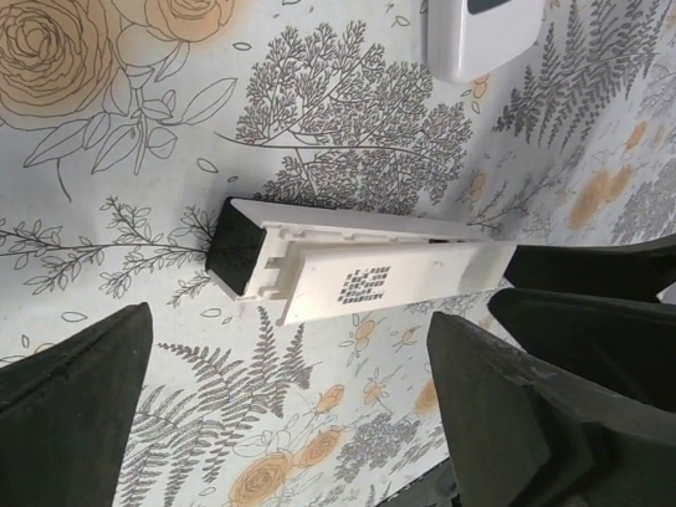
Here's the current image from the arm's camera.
1. If I'm looking through this camera, how far away is the point at (147,409)?
About 0.200 m
2. How far is the point at (147,409) located from the point at (216,416)?
About 0.038 m
3. Which one is closer up, the point at (136,343) or the point at (377,225)?
The point at (136,343)
4. What is the Euclidean distance between the point at (136,343) and the point at (346,68)?
About 0.115 m
5. Depth of the point at (346,68) from the viewer?
About 0.185 m
6. Distance from camera: which is greater, the point at (650,26) or the point at (498,105)?
The point at (650,26)
